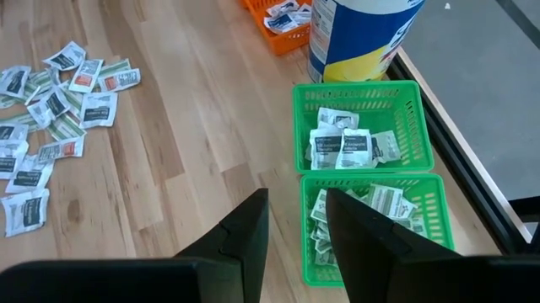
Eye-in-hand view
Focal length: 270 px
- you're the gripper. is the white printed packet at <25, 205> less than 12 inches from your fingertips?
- no
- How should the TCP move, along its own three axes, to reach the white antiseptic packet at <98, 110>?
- 10.7 inches left, 1.1 inches down and 11.6 inches forward
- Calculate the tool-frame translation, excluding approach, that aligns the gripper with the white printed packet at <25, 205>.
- 13.5 inches left and 5.5 inches down
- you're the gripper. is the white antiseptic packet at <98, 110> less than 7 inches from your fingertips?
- no
